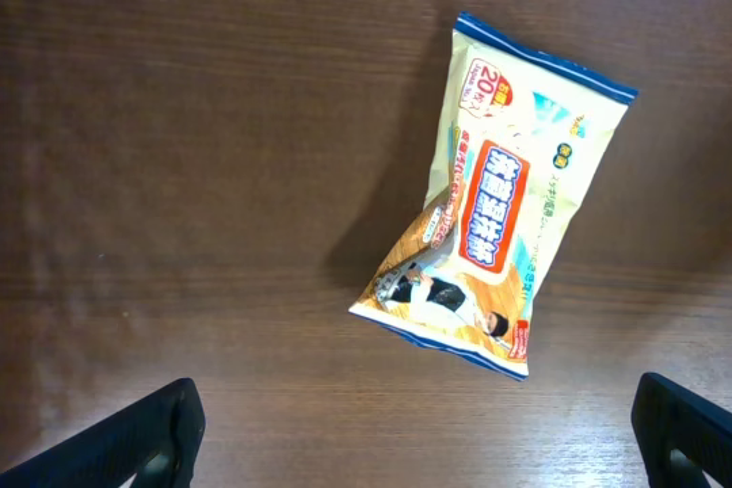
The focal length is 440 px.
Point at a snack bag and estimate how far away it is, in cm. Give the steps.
Position in the image: (533, 110)
Edges: (433, 348), (547, 55)
Span in pixels = √((547 − 433)² + (348 − 55)²) = 314 px
Real span ≈ 21.9 cm
Distance = focal length × real span / span in pixels = 440 × 21.9 / 314 = 30.7 cm
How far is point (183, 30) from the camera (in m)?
0.303
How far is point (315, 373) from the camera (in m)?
0.334
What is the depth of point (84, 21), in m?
0.297
